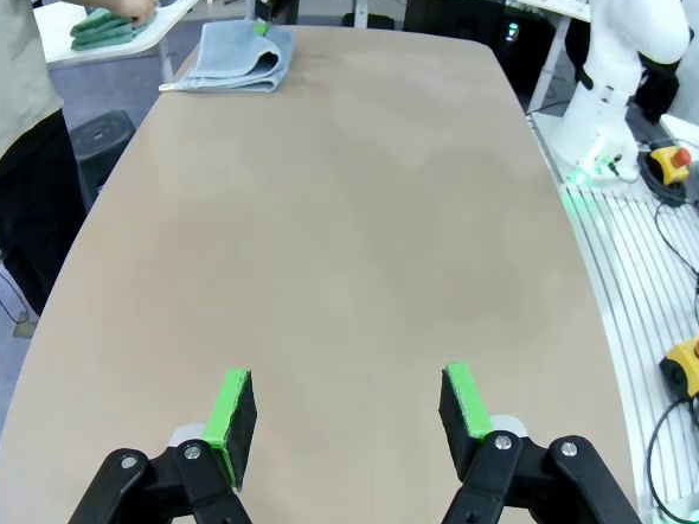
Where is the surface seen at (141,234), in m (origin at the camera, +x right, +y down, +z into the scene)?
(-0.234, -0.032, 0.445)

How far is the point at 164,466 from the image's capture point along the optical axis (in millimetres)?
94

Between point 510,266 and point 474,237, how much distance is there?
0.052 meters

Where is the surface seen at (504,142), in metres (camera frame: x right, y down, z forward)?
(0.226, -0.174, 0.585)

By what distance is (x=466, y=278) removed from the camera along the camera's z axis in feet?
1.419

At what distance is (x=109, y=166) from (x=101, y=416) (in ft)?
4.155

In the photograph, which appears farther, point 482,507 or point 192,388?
point 192,388

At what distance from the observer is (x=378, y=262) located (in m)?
0.437

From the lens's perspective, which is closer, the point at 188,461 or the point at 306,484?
the point at 188,461

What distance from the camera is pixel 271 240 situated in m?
0.448

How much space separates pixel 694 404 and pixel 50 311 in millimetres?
868

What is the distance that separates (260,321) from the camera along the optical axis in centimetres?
38.8

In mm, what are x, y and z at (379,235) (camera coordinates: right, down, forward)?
(32, -29, 460)

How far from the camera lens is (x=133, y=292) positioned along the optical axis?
0.398 m

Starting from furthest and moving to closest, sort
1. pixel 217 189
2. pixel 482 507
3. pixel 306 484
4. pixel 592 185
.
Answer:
pixel 592 185
pixel 217 189
pixel 306 484
pixel 482 507

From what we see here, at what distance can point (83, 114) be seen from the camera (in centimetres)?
211.6

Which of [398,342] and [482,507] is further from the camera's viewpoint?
[398,342]

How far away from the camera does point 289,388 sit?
351mm

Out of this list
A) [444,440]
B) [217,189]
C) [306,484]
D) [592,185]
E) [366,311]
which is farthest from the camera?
[592,185]

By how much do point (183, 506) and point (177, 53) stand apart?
3.130 meters

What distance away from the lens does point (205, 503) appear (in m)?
0.079

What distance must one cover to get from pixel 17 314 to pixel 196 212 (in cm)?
142.6

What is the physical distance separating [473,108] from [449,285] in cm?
35.6
